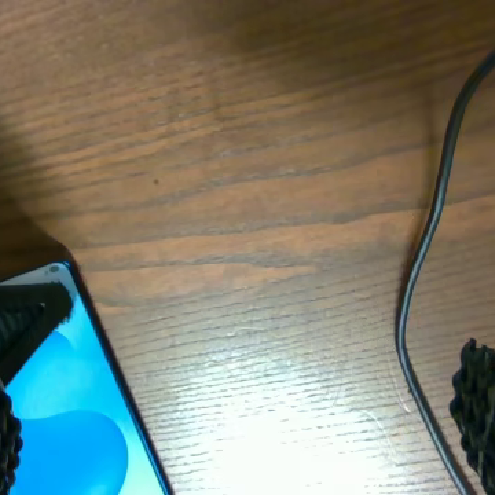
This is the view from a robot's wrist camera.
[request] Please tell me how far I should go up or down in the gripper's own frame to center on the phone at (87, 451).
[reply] down 5.4 inches
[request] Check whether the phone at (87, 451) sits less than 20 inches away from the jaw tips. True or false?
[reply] true
